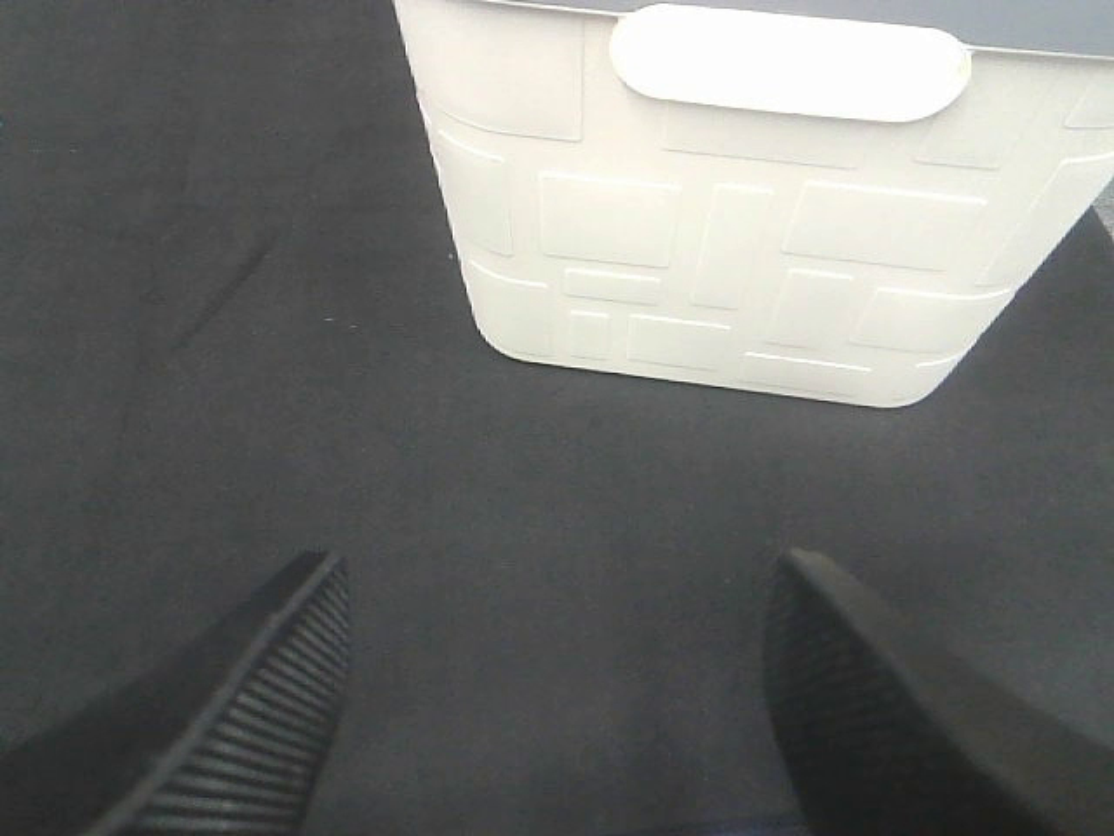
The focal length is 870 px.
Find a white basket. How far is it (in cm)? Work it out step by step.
Position in the image: (749, 262)
Edges: (444, 204), (1092, 204)
Apparent size = 1092 − 444 = 648 px
Real size ≈ 20.8 cm
Distance = focal length × real size / apparent size = 870 × 20.8 / 648 = 27.9 cm
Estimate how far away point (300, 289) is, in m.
0.419
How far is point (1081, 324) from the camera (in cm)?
40.1
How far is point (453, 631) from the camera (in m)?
0.327
